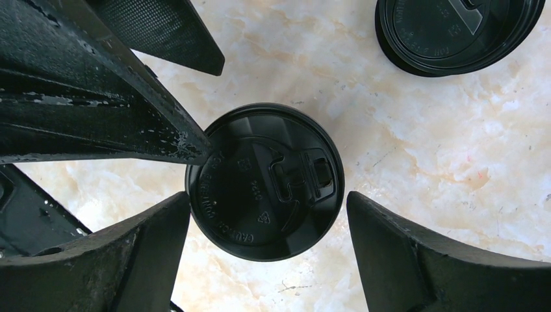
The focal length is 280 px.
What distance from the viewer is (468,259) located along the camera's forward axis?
66 mm

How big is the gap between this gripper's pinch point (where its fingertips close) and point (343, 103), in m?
0.130

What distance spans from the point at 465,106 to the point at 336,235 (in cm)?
15.4

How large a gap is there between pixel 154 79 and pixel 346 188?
0.636 ft

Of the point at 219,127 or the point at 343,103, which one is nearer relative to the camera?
the point at 219,127

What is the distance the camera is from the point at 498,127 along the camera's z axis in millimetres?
230

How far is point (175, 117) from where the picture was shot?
0.098 metres

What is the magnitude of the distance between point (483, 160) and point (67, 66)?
28.2cm

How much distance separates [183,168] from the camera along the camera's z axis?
26.4 cm

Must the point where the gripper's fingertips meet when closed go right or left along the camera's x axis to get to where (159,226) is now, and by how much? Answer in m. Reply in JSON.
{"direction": "left", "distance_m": 0.040}

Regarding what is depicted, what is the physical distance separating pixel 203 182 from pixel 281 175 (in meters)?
0.040

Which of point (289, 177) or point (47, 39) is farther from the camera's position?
point (289, 177)

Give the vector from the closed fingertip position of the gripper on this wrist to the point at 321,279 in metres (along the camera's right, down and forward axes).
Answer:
(0.046, 0.092, 0.111)

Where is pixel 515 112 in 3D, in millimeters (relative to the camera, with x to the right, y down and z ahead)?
(196, -37, 227)

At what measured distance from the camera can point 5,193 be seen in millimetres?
285

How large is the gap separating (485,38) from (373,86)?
0.262ft

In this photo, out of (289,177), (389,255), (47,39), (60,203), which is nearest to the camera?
(47,39)

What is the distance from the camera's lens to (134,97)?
0.090 meters

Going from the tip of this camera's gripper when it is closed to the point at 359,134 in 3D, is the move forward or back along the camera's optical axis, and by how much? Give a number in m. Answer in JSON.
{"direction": "forward", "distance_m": 0.094}

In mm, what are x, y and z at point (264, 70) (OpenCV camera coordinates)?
(-10, -76, 246)

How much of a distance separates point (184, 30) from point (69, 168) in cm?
21.7

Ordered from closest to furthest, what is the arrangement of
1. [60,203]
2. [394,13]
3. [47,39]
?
[47,39]
[394,13]
[60,203]

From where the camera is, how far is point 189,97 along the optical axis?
0.256 m

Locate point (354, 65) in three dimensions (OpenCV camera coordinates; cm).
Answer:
(6.7, -7.8, 23.7)

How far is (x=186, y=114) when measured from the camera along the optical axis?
0.105 m

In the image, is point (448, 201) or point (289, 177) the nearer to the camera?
point (289, 177)

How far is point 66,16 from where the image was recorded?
6.7 centimetres
